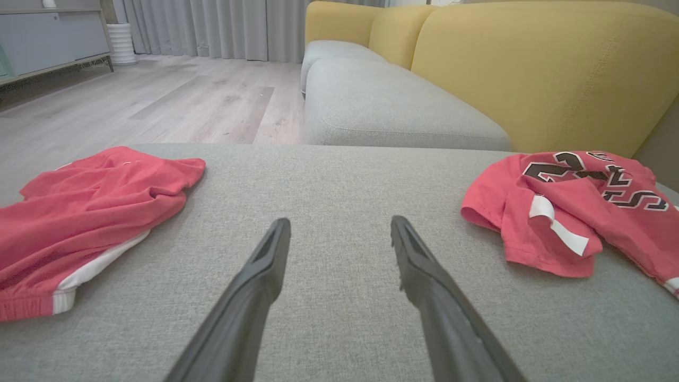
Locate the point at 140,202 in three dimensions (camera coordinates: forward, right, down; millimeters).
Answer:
(211, -165, 0)

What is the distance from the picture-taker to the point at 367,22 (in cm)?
243.5

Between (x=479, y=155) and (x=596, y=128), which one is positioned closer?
(x=479, y=155)

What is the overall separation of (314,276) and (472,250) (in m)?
0.15

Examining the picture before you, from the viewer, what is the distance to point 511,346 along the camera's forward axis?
18.4 centimetres

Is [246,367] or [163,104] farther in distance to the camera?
[163,104]

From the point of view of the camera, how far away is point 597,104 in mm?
590

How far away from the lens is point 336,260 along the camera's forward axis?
0.23 metres

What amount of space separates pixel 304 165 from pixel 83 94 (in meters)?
2.31

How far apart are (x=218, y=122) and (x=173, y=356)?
1.55m

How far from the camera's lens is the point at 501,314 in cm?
20.1

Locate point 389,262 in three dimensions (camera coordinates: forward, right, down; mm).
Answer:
(231, 44, 54)

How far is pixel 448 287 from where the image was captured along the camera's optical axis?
0.07 m

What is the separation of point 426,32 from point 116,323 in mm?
1677

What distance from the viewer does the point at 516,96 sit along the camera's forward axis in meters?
0.76

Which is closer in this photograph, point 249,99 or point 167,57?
point 249,99

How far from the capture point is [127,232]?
211 millimetres
